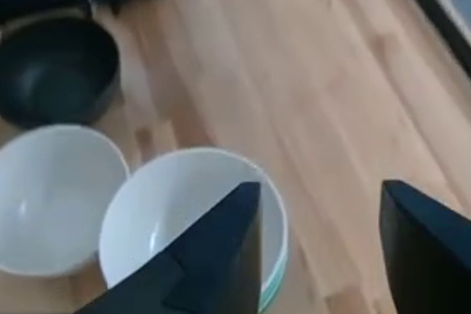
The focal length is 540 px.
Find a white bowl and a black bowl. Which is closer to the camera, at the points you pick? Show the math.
White bowl: at (47, 182), depth ≈ 55.4 cm
Black bowl: at (52, 66), depth ≈ 63.7 cm
Depths: 55.4 < 63.7
Answer: white bowl
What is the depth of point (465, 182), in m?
0.603
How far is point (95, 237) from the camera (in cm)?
55.2
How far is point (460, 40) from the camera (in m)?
0.692
